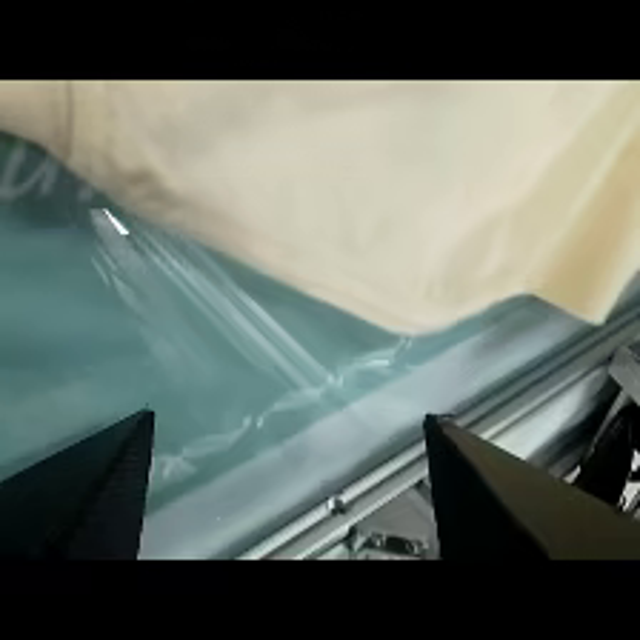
Input: From this vantage point, how far off is point [412, 104]?
(A) 8.5 cm
(B) 3.9 cm
(C) 18.5 cm
Output: (C)
Input: From this vantage point, how far off is point [338, 264]?
(A) 20.1 cm
(B) 4.7 cm
(C) 9.7 cm
Output: (A)
Input: From this vantage point, how far off is point [155, 315]?
(A) 17.2 cm
(B) 8.4 cm
Output: (A)
Input: From this vantage point, how far off is point [584, 384]?
(A) 41.5 cm
(B) 27.2 cm
(C) 63.2 cm
(D) 17.8 cm
Output: (A)
Input: From this vantage point, how far off is point [272, 484]?
(A) 72.2 cm
(B) 120.1 cm
(C) 43.4 cm
(D) 26.1 cm
Output: (D)
Input: From this vantage point, how far off is point [255, 375]?
(A) 13.7 cm
(B) 21.3 cm
Output: (B)
